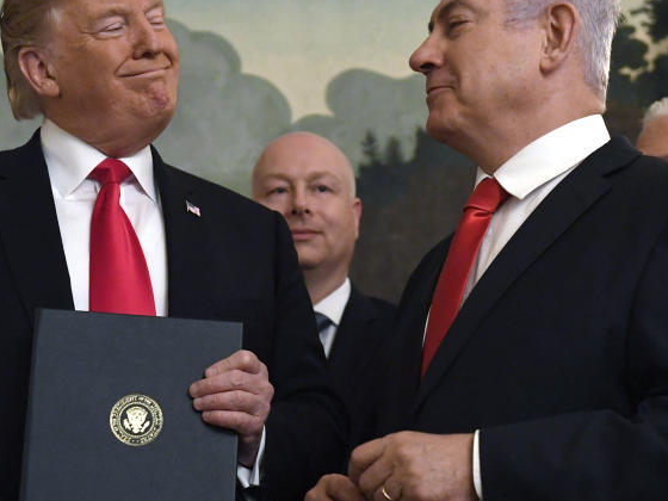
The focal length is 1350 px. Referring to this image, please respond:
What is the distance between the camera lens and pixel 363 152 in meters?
6.47

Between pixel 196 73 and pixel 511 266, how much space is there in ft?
14.0

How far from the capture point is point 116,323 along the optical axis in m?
2.29

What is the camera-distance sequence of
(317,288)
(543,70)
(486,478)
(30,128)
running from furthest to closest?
(30,128) > (317,288) > (543,70) > (486,478)

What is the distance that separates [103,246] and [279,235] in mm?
476

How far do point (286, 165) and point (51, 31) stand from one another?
8.12 feet

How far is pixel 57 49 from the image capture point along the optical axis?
2.87 m

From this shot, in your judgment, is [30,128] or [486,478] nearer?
[486,478]

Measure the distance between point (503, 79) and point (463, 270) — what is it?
38 cm

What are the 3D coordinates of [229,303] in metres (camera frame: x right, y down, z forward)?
(-0.22, 0.11, 2.77)

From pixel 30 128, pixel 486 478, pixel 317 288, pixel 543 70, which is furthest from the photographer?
pixel 30 128

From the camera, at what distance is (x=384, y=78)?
655cm

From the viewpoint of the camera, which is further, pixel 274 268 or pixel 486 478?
pixel 274 268

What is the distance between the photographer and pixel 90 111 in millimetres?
2813

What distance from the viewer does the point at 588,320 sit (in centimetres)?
224

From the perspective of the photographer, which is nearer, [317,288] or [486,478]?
[486,478]

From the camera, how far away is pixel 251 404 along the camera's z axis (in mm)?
2311

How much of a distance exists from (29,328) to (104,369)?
1.18ft

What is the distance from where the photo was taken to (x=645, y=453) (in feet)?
6.71

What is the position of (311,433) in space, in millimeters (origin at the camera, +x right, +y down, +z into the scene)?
(-44, 368, 2696)

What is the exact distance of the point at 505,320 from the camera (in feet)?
7.58

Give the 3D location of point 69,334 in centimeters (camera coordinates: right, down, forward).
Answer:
(-45, 14, 227)

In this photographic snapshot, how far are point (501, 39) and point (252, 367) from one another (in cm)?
82
